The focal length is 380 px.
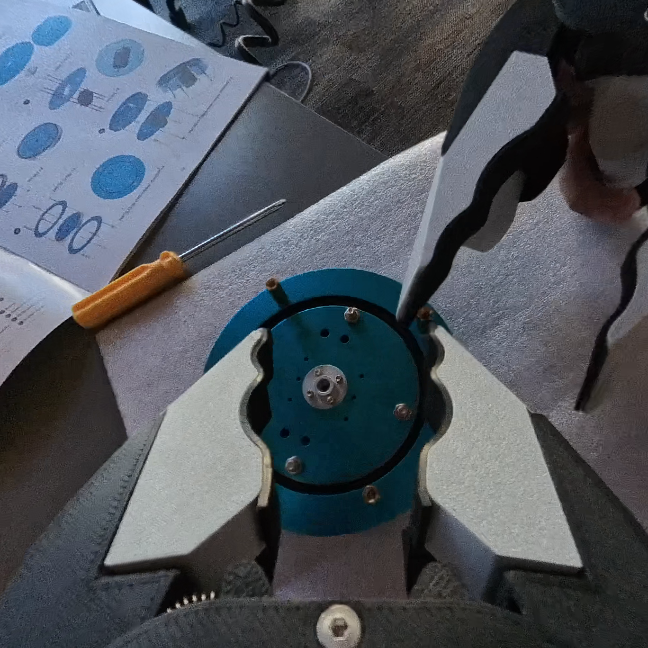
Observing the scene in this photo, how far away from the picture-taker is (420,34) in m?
1.382

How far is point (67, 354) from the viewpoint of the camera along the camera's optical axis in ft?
0.791

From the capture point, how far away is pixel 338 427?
158mm

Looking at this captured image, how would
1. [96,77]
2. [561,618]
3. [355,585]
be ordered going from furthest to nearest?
1. [96,77]
2. [355,585]
3. [561,618]

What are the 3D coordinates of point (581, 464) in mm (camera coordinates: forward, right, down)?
(72, 53, 29)

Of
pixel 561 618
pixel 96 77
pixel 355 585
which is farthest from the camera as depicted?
pixel 96 77

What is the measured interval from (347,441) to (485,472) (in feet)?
0.290

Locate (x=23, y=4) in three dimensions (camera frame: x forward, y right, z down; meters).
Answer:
(0.395, -0.265, -0.279)

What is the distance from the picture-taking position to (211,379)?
10.5 centimetres

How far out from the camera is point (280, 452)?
0.159 meters

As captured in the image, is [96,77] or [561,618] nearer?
[561,618]

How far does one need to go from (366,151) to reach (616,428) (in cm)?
21.1

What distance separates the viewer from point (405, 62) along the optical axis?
1.345 meters

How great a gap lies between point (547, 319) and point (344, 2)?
5.855 ft

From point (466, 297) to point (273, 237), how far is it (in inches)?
4.74

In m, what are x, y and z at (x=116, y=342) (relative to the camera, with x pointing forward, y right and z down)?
(0.235, -0.121, 0.013)

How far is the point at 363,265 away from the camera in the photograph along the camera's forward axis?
0.219m

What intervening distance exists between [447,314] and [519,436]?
120 mm

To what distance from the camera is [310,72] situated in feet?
4.668

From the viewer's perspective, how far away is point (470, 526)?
0.061m

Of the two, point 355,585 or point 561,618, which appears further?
point 355,585

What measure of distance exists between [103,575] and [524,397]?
6.63 inches
